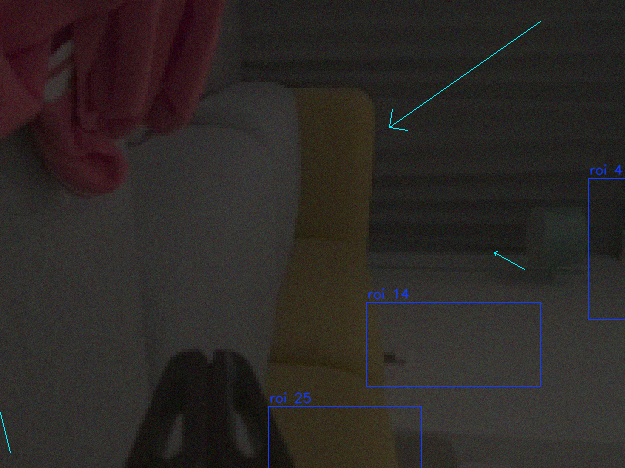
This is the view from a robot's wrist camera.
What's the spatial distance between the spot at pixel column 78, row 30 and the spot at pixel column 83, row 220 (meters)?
0.11 m.
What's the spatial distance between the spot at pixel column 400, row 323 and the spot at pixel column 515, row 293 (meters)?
0.73 m.
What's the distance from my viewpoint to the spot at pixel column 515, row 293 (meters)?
3.35 m.
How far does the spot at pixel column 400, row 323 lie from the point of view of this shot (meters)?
2.92 m.
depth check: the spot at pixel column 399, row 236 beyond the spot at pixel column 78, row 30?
Yep.
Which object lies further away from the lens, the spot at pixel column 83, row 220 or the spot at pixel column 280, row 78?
The spot at pixel column 280, row 78.
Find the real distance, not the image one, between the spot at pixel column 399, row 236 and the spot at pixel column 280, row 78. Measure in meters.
1.08 m.
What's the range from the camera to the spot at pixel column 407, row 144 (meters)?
3.76 m.
